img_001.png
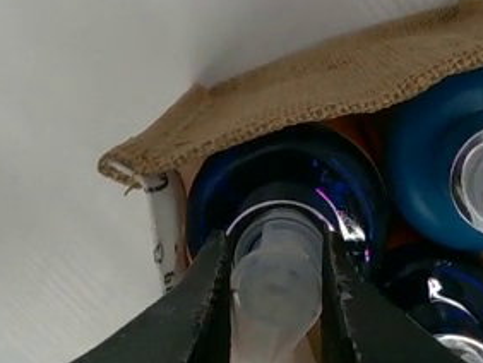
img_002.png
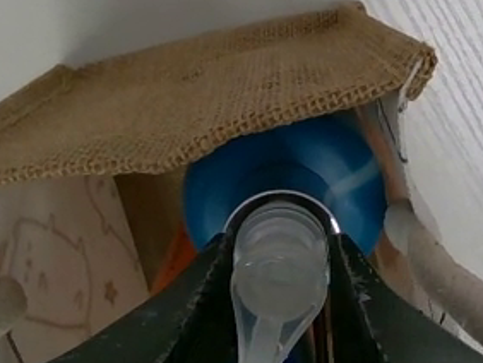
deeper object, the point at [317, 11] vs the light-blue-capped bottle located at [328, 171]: The point at [317, 11].
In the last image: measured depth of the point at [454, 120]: 0.304 m.
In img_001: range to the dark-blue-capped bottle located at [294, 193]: 0.162 m.
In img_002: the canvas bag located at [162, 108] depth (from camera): 0.195 m.
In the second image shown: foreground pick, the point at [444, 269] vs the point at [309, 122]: The point at [444, 269].
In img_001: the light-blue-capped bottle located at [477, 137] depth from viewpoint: 0.156 m.
